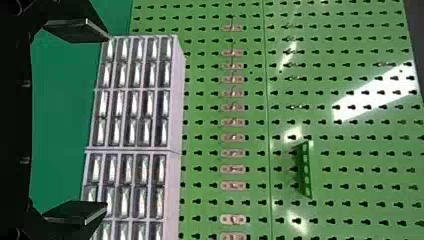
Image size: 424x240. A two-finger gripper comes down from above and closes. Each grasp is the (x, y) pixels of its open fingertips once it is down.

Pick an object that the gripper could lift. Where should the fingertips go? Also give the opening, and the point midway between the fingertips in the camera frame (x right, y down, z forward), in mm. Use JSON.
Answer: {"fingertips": [[297, 171], [319, 173]], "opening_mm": 61, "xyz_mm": [277, 146, 624]}

